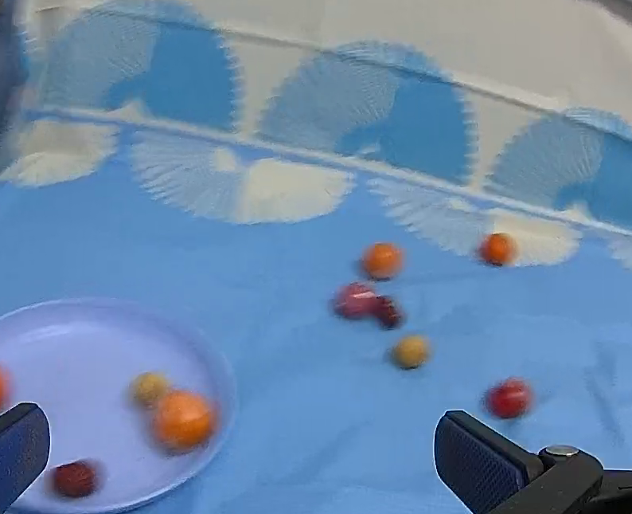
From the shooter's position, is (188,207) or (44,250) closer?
(44,250)

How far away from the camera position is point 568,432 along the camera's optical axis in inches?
16.63

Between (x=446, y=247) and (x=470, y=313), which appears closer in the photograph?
(x=470, y=313)

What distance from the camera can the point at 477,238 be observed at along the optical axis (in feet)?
2.205

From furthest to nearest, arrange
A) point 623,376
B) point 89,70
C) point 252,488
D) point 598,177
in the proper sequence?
point 598,177 > point 89,70 > point 623,376 > point 252,488

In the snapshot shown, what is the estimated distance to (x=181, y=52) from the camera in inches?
27.39

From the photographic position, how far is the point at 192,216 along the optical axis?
0.623m

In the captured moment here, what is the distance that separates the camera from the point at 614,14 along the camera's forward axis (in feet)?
2.204

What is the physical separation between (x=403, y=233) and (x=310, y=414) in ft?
0.990

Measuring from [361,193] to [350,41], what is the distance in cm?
18.8

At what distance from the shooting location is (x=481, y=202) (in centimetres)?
74.9

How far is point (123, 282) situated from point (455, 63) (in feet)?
1.573

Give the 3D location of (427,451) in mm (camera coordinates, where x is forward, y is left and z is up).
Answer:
(391, -78, -132)

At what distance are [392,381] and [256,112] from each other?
409mm

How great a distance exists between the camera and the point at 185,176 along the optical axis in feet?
2.255

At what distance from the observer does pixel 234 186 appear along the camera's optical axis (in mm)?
685

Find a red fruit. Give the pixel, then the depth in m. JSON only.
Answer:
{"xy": [509, 398], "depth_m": 0.429}

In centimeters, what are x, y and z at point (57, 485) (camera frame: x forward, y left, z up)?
(30.2, 14.6, -13.2)
